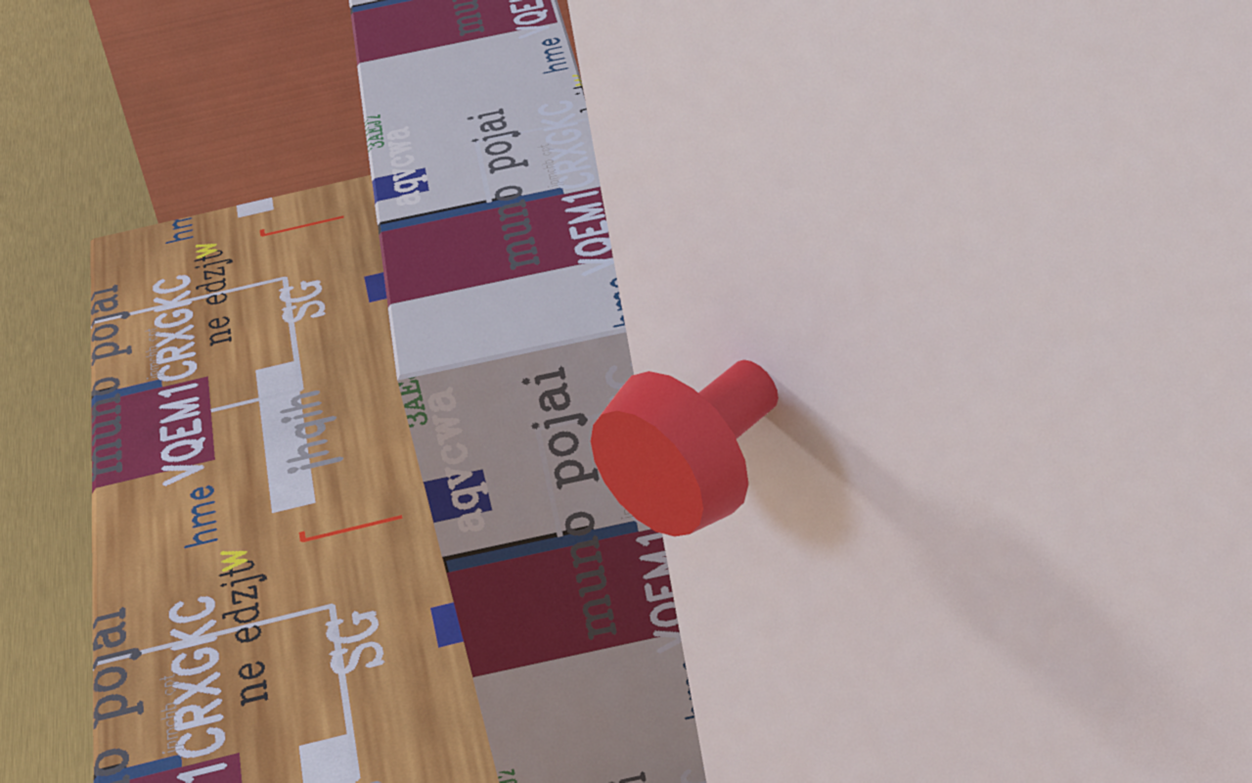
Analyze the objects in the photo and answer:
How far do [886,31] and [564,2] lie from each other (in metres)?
0.93

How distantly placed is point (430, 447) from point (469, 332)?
0.093ft

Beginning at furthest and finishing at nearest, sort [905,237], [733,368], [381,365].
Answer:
1. [381,365]
2. [733,368]
3. [905,237]

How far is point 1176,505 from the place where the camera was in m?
0.33

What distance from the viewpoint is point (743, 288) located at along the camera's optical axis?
0.37 m

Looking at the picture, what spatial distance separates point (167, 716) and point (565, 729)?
5.50 inches

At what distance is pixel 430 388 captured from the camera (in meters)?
0.52

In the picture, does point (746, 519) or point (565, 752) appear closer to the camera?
point (746, 519)

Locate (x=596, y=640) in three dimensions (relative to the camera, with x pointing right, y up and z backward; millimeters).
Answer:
(-7, -62, -565)

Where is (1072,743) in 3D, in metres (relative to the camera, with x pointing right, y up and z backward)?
(0.073, -0.058, -0.371)

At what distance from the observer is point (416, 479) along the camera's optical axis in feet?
2.40

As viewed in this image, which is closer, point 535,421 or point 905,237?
point 905,237

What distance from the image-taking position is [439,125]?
1.993ft

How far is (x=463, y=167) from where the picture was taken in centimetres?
58.7

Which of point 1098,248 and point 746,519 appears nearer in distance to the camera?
point 1098,248

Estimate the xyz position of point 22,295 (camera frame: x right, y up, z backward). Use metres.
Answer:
(-0.696, 0.111, -2.601)

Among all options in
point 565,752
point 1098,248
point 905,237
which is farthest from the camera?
point 565,752

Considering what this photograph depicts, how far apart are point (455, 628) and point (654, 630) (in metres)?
0.12

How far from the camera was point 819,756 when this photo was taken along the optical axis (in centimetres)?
42.5

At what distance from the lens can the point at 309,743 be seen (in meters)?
0.64

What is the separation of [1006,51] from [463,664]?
388mm

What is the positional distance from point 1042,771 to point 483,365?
182 millimetres

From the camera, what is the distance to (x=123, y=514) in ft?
2.43
